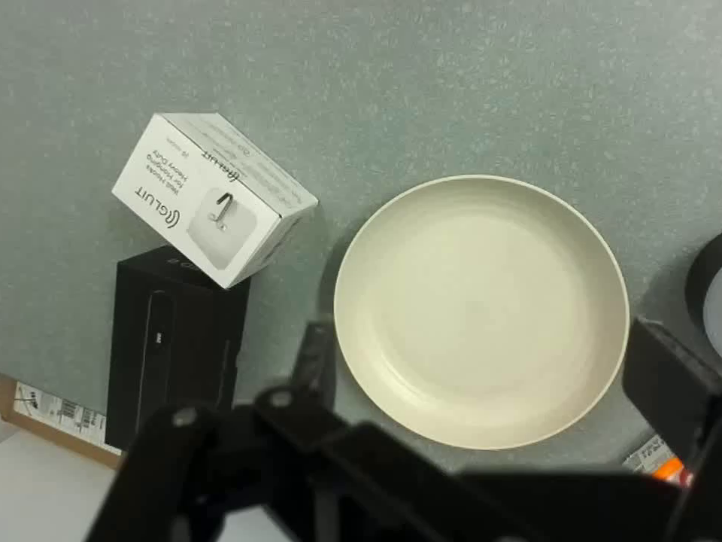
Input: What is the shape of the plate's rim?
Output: Round
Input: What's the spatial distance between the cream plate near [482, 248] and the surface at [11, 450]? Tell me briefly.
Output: About 97.8 cm apart.
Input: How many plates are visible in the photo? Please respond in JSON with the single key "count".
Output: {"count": 1}
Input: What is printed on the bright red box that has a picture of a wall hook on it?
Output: That box is white, and it reads "GLUIT".
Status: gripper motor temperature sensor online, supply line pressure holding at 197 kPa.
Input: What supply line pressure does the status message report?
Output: The status message reports a supply line pressure of 197 kPa.
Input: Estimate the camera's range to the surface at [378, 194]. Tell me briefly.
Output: 50.8 cm or so.
